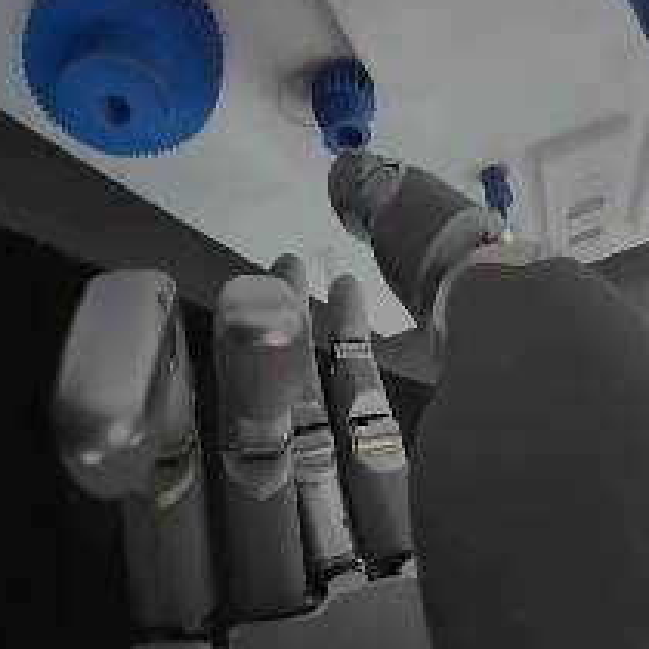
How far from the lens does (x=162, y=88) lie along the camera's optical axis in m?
0.10

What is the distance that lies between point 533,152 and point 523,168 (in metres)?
0.01

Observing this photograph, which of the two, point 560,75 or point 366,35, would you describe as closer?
point 366,35

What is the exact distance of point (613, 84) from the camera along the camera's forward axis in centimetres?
13.0

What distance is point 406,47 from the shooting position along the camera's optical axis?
110mm

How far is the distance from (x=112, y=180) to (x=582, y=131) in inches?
8.03

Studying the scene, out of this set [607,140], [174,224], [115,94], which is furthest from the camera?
[174,224]

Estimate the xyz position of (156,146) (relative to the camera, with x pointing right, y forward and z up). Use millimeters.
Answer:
(-54, 124, 43)

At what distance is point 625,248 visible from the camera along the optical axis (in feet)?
0.88

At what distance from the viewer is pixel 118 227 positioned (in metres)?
0.19

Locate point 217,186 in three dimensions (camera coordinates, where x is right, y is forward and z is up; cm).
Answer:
(-4.6, 17.3, 4.5)

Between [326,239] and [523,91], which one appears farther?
[326,239]

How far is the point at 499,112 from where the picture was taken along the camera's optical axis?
14.6 cm

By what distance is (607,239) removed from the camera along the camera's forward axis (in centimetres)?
24.5

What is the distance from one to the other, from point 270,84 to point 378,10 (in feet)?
0.15

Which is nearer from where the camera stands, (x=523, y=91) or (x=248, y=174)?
(x=523, y=91)

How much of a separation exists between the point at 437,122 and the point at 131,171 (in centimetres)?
12.1

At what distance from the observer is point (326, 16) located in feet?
0.37

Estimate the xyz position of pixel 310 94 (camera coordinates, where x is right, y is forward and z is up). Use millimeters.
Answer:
(-7, 137, 63)

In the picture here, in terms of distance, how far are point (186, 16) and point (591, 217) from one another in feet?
0.74

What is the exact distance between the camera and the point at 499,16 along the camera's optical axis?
0.329 feet

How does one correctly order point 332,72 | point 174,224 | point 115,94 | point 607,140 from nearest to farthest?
1. point 115,94
2. point 332,72
3. point 607,140
4. point 174,224
